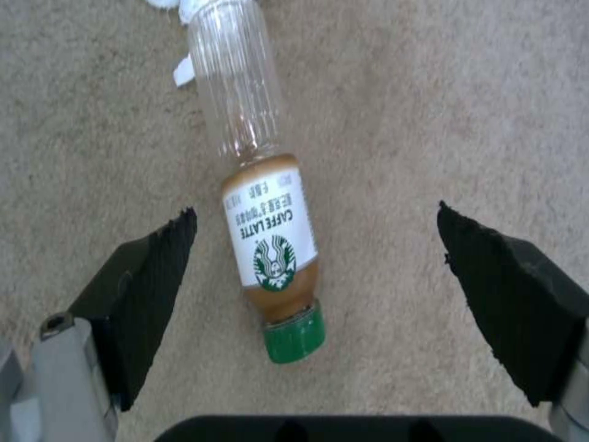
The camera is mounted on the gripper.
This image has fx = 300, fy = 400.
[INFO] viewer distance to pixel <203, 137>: 207mm
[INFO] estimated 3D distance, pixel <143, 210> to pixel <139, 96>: 58mm
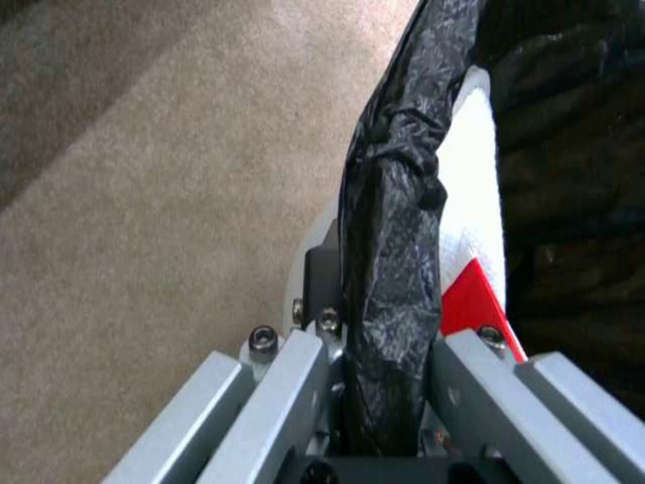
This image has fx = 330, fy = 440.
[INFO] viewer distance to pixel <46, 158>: 359mm
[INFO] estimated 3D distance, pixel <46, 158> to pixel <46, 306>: 125mm
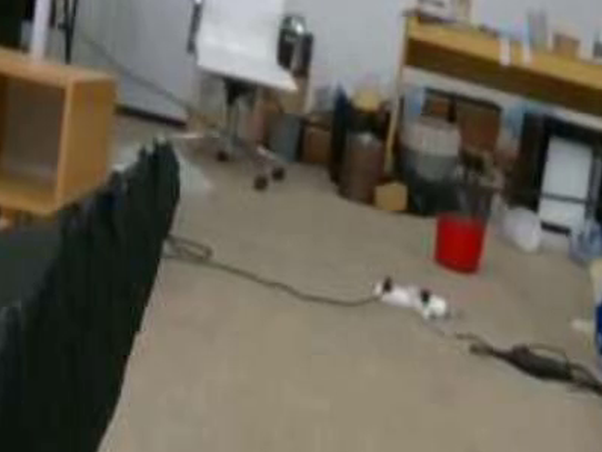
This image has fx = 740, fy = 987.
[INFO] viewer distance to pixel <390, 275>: 2563mm
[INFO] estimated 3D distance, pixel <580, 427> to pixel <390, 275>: 969mm
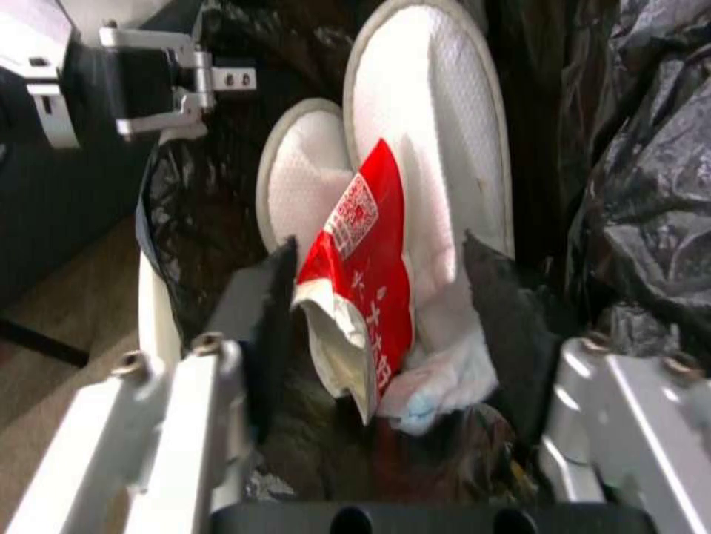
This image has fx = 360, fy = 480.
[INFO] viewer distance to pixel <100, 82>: 176mm
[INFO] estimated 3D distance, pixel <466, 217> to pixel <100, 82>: 209mm
